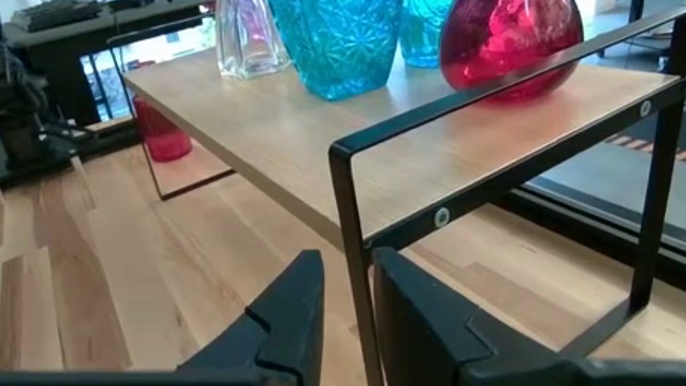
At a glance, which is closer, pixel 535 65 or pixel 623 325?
pixel 535 65

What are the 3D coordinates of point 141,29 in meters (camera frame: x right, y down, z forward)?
(-0.447, -0.363, 1.036)

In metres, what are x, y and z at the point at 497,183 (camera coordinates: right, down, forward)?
(0.059, -0.004, 0.195)

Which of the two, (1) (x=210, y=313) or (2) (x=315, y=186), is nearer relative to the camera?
(2) (x=315, y=186)

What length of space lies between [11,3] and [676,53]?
10.636 ft

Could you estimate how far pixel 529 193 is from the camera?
0.43 meters

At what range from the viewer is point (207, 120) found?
0.978ft

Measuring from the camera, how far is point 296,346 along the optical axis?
6.4 centimetres

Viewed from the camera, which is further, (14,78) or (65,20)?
(65,20)

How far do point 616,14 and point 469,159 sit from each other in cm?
424.6

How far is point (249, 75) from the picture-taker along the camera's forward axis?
38.0cm

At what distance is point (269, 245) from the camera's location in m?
0.43

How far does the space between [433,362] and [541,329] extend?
10.80 inches

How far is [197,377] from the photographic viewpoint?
0.04 meters

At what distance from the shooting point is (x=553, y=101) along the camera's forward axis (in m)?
0.25

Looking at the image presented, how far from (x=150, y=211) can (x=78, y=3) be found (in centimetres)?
78.7

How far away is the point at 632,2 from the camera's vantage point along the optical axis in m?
3.51
